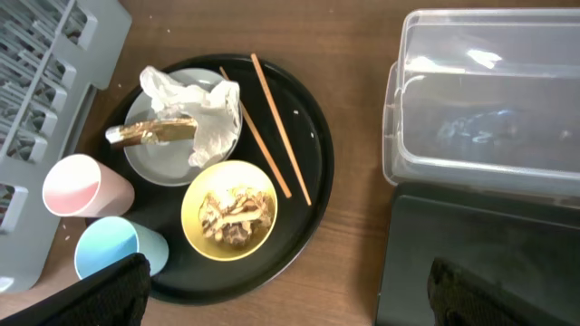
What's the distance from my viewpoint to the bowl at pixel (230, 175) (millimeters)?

The camera sees the bowl at pixel (230, 175) at a depth of 383 millimeters.

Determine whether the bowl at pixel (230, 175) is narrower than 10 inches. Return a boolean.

True

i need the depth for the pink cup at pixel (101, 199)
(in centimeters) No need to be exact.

Relative to the camera, the pink cup at pixel (101, 199) sits at a depth of 36 centimeters.

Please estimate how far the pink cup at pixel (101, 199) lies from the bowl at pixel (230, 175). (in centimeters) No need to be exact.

The distance of the pink cup at pixel (101, 199) from the bowl at pixel (230, 175) is about 16 centimeters.

